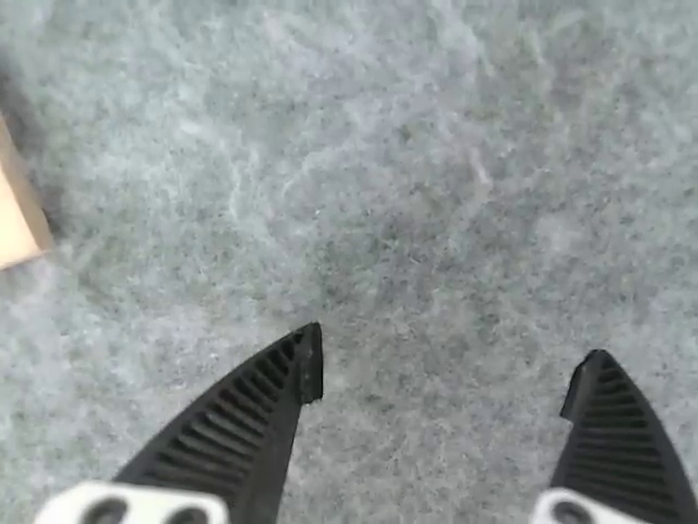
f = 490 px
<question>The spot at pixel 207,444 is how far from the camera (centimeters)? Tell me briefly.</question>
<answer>About 8.6 centimetres from the camera.</answer>
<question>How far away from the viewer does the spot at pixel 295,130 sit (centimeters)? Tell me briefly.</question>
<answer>Maybe 13.2 centimetres.</answer>
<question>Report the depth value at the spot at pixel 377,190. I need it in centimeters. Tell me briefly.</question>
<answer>Approximately 13.5 centimetres.</answer>
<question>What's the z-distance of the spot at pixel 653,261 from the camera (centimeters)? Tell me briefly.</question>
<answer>Somewhere near 14.0 centimetres.</answer>
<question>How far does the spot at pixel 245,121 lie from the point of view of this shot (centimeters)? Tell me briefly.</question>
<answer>It's 13.2 centimetres away.</answer>
